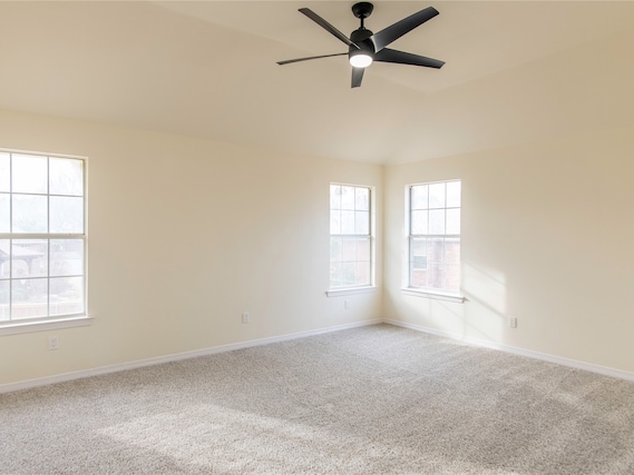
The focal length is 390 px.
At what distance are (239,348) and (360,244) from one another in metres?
2.39

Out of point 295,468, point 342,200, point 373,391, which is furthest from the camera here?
point 342,200

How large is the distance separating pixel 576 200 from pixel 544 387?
6.32ft

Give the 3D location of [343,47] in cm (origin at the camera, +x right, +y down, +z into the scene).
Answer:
(24, -171, 352)

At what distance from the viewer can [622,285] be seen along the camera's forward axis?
385cm

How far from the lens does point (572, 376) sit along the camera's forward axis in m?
3.85

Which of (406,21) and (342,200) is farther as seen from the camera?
(342,200)

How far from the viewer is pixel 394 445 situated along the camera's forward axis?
2.55 metres

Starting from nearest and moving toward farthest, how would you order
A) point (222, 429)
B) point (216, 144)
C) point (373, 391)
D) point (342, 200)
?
point (222, 429) < point (373, 391) < point (216, 144) < point (342, 200)

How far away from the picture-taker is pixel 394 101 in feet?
15.1

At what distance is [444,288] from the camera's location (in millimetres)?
5395

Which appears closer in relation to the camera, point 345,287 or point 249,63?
point 249,63

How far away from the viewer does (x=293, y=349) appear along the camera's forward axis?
4588mm

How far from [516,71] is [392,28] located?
2.03 metres

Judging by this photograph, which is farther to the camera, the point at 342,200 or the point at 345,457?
the point at 342,200

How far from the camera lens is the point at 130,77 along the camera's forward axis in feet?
11.0

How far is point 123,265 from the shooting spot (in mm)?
3856

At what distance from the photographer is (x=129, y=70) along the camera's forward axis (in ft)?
10.8

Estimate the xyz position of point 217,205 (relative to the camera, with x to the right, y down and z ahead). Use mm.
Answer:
(-1139, -370, 4455)

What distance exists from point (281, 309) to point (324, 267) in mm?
864

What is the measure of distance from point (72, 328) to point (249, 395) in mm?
1795

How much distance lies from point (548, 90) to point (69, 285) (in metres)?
4.95

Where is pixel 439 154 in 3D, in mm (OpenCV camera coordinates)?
(1620, -1109, 5251)
